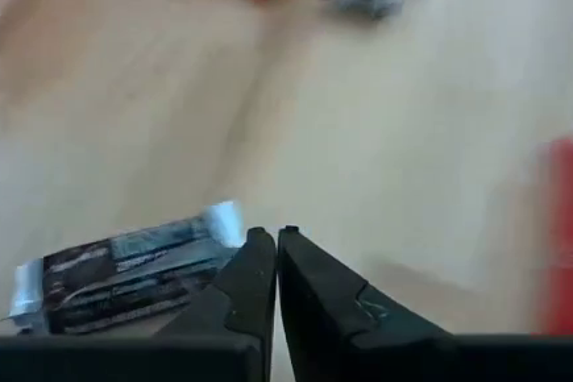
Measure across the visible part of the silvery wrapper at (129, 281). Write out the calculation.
Real span ≈ 2.7 cm
Edge pixels: (116, 236), (140, 317)
Span in pixels = sqrt((140 - 116)^2 + (317 - 236)^2) = 84 px
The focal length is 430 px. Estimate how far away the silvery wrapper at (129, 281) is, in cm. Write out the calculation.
Distance = focal length * real span / span in pixels = 430 * 2.7 / 84 = 13.8 cm
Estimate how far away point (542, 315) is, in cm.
14.5
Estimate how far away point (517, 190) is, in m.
0.16
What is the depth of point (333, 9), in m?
0.19
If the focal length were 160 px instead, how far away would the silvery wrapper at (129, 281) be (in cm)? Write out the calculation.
Distance = focal length * real span / span in pixels = 160 * 2.7 / 84 = 5.1 cm
